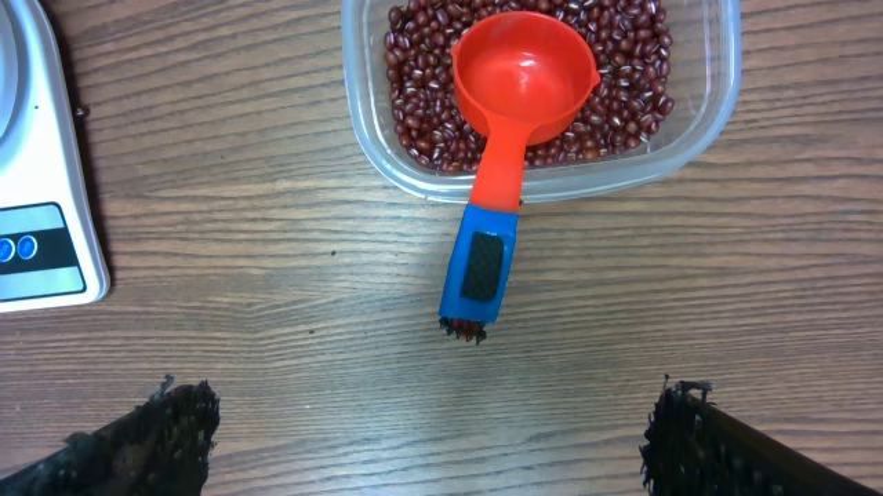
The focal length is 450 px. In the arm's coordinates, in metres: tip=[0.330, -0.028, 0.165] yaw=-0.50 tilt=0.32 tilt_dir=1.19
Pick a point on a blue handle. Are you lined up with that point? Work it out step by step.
Blue handle: pixel (489, 226)
Spot straight below the gripper: (446, 316)
Offset right in the image ~ 0.016 m
Offset up in the image ~ 0.034 m
Image right, in the arm's axes = (cos(yaw), sin(yaw)) = (cos(-0.50), sin(-0.50)) = (0.878, -0.479)
Image up, in the arm's axes = (-sin(yaw), cos(yaw)) = (0.479, 0.878)
Move = offset right * image right + offset up * image up = 0.016 * (0.878, -0.479) + 0.034 * (0.479, 0.878) = (0.030, 0.022) m
Goal = tip + move = (0.330, -0.028) + (0.030, 0.022) = (0.360, -0.006) m
Length of the move = sqrt(0.030**2 + 0.022**2) = 0.037 m
Lined up (within 0.02 m)? 0.037 >= 0.02, so no
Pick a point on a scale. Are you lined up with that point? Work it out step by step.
Scale: pixel (53, 269)
Spot straight below the gripper: (446, 316)
Offset right in the image ~ -0.237 m
Offset up in the image ~ 0.002 m
Image right, in the arm's axes = (cos(yaw), sin(yaw)) = (cos(-0.50), sin(-0.50)) = (0.878, -0.479)
Image up, in the arm's axes = (-sin(yaw), cos(yaw)) = (0.479, 0.878)
Move = offset right * image right + offset up * image up = -0.237 * (0.878, -0.479) + 0.002 * (0.479, 0.878) = (-0.207, 0.115) m
Goal = tip + move = (0.330, -0.028) + (-0.207, 0.115) = (0.123, 0.087) m
Length of the move = sqrt((-0.207)**2 + 0.115**2) = 0.237 m
Lined up (within 0.02 m)? 0.237 >= 0.02, so no
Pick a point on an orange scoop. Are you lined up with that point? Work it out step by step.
Orange scoop: pixel (526, 73)
Spot straight below the gripper: (446, 316)
Offset right in the image ~ 0.037 m
Offset up in the image ~ 0.107 m
Image right, in the arm's axes = (cos(yaw), sin(yaw)) = (cos(-0.50), sin(-0.50)) = (0.878, -0.479)
Image up, in the arm's axes = (-sin(yaw), cos(yaw)) = (0.479, 0.878)
Move = offset right * image right + offset up * image up = 0.037 * (0.878, -0.479) + 0.107 * (0.479, 0.878) = (0.084, 0.076) m
Goal = tip + move = (0.330, -0.028) + (0.084, 0.076) = (0.414, 0.048) m
Length of the move = sqrt(0.084**2 + 0.076**2) = 0.113 m
Lined up (within 0.02 m)? 0.113 >= 0.02, so no
